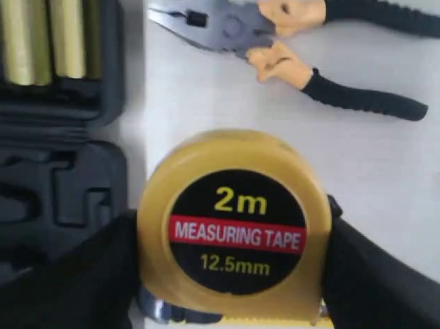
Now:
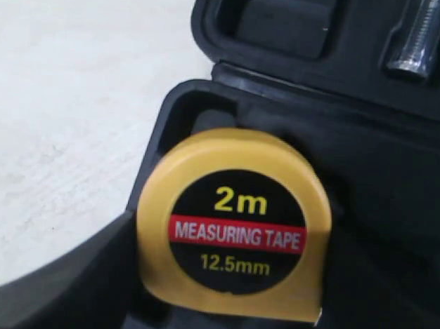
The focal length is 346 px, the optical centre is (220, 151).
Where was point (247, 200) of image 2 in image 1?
moved
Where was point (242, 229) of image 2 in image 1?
moved
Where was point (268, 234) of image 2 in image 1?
moved
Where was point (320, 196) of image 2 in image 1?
moved
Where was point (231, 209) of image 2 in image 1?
moved
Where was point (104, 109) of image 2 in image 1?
out of view
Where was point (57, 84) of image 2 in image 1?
out of view
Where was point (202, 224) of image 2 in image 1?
moved
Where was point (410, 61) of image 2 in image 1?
out of view
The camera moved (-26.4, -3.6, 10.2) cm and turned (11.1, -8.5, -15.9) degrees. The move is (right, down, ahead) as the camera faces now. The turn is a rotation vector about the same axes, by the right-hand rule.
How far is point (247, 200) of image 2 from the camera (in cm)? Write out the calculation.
Same point in image 1: it moved, so can't triangulate
Depth by eye ≈ 9.9 cm
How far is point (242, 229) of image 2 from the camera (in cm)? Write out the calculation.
Same point in image 1: it moved, so can't triangulate
Depth by eye ≈ 10.0 cm
